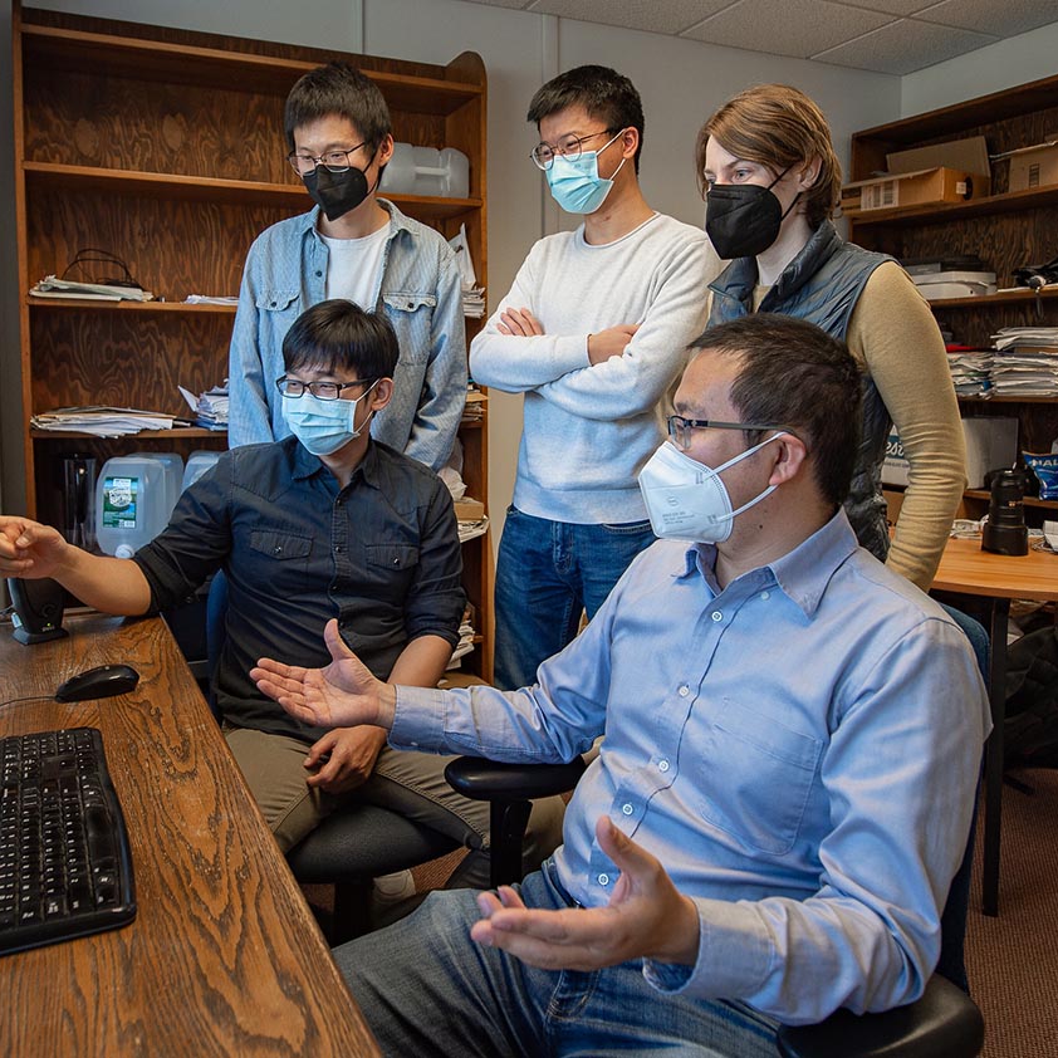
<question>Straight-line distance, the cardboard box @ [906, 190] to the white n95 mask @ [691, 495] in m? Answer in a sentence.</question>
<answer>The cardboard box @ [906, 190] and the white n95 mask @ [691, 495] sit about 3.27 m from each other.</answer>
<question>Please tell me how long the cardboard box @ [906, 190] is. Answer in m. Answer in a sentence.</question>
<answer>Based on the photo, the length of the cardboard box @ [906, 190] is estimated at 0.44 m.</answer>
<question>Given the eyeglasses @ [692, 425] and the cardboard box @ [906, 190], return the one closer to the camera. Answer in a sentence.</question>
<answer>Between the eyeglasses @ [692, 425] and the cardboard box @ [906, 190], the one more in the foreground is the eyeglasses.</answer>
